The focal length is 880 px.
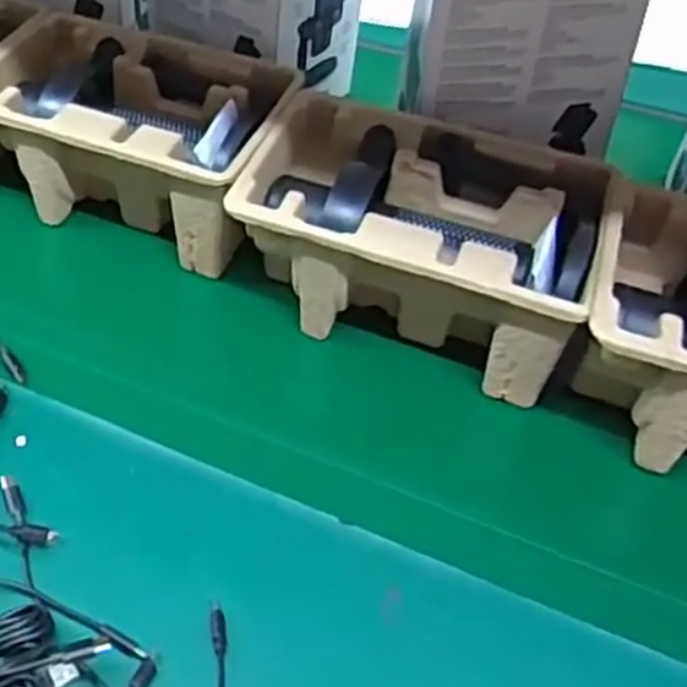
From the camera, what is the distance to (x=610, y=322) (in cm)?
49.9

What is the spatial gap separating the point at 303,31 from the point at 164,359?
0.287 metres

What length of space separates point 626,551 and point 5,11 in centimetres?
59.7

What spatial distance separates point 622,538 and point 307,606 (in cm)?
21.3

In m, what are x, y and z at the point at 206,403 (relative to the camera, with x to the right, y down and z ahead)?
(-0.105, 0.045, 0.673)

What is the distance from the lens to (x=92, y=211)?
26.77 inches

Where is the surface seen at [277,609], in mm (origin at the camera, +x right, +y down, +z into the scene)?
(-38, 142, 499)

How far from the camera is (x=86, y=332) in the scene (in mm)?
703

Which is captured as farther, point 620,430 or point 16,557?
point 620,430

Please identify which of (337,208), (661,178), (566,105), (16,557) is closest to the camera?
(16,557)

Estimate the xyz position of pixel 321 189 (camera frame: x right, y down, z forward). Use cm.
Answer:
(-1.5, -10.1, 57.2)

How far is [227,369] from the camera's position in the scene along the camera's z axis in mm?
660

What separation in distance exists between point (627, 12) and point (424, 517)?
367 mm

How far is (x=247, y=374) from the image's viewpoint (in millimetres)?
653

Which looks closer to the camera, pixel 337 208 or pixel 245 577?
pixel 245 577

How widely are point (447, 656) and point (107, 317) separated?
0.364 m

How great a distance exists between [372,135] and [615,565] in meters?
0.314

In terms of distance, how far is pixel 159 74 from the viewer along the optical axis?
65.0 centimetres

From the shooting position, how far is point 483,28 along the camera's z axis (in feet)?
2.003

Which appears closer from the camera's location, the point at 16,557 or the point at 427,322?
the point at 16,557

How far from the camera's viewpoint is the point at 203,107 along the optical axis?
62.7 centimetres

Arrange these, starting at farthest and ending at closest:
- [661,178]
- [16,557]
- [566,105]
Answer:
[661,178] → [566,105] → [16,557]

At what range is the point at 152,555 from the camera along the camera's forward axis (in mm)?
502
